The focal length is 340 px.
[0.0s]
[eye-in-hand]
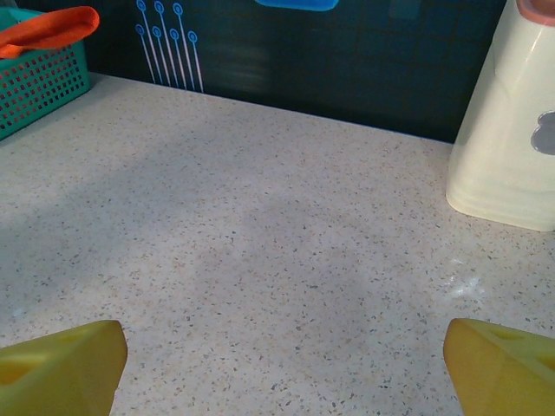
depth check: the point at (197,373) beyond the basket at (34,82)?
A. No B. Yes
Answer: A. No
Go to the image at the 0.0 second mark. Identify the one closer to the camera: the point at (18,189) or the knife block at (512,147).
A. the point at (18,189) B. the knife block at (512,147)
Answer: B. the knife block at (512,147)
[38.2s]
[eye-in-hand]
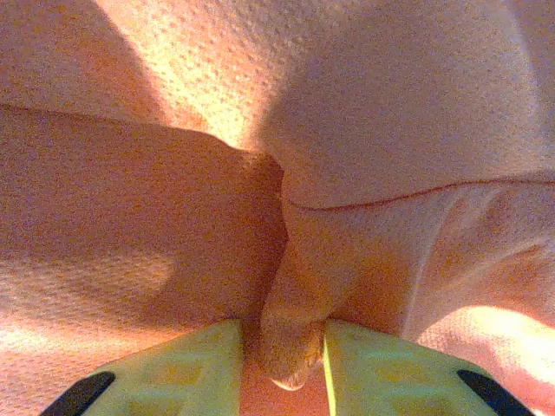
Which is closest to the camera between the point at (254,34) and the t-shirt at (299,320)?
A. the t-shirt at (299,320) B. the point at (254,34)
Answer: B. the point at (254,34)
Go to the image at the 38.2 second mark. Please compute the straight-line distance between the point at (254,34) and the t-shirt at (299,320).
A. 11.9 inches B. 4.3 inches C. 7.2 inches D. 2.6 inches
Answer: D. 2.6 inches
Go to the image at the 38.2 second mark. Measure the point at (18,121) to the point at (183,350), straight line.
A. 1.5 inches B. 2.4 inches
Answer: B. 2.4 inches
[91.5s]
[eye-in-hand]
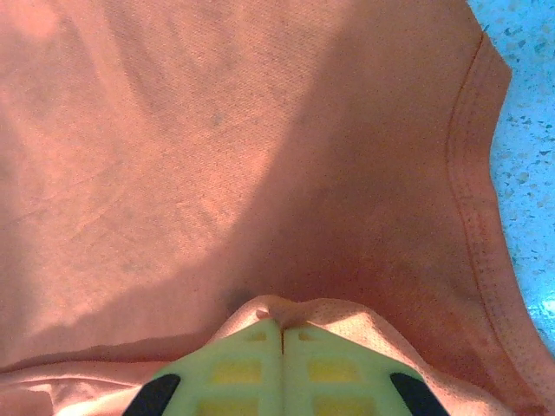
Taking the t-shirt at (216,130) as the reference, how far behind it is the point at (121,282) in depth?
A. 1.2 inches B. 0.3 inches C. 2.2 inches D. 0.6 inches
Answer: C. 2.2 inches
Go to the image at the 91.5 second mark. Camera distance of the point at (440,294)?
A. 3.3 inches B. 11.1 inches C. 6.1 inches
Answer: C. 6.1 inches
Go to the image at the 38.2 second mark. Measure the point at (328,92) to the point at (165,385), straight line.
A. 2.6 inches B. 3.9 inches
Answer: A. 2.6 inches
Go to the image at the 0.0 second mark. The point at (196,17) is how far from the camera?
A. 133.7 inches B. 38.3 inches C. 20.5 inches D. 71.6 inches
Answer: C. 20.5 inches
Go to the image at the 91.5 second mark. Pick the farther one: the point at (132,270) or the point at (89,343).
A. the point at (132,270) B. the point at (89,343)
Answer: B. the point at (89,343)
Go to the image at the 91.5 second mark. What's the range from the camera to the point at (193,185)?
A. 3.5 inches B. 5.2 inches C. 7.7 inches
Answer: C. 7.7 inches
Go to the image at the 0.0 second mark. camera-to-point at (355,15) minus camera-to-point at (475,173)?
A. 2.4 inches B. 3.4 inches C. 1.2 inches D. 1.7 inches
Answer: B. 3.4 inches
